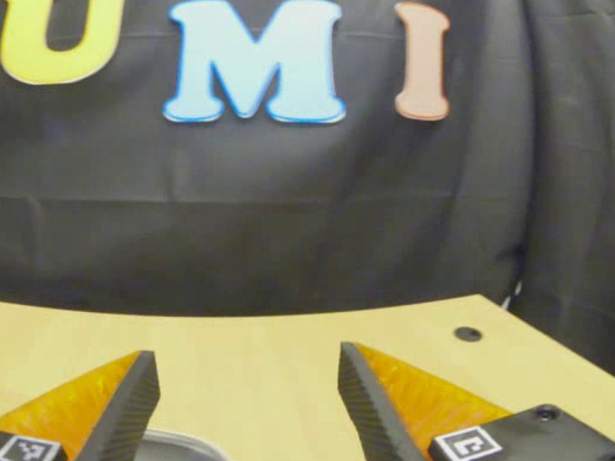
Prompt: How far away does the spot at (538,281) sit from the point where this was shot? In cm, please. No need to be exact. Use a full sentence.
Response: The spot at (538,281) has a depth from the camera of 96 centimeters.

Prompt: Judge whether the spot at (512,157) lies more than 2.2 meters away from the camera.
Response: no

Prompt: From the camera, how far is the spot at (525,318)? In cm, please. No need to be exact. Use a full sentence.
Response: The distance between the lens and the spot at (525,318) is 100 centimeters.

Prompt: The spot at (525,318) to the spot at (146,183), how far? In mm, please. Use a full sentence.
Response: The spot at (525,318) and the spot at (146,183) sit about 1155 millimeters from each other.

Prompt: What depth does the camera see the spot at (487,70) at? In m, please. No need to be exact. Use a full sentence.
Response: The camera is separated from the spot at (487,70) by 0.90 meters.

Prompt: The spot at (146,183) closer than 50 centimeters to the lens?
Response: no

